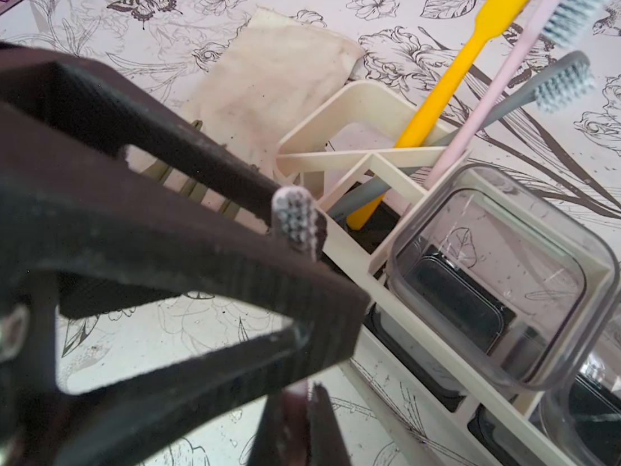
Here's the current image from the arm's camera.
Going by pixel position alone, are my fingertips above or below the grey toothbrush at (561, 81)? The fingertips appear below the grey toothbrush at (561, 81) in the picture.
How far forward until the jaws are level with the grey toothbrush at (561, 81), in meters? 0.092 m or so.
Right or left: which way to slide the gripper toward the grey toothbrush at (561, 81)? The answer is right.
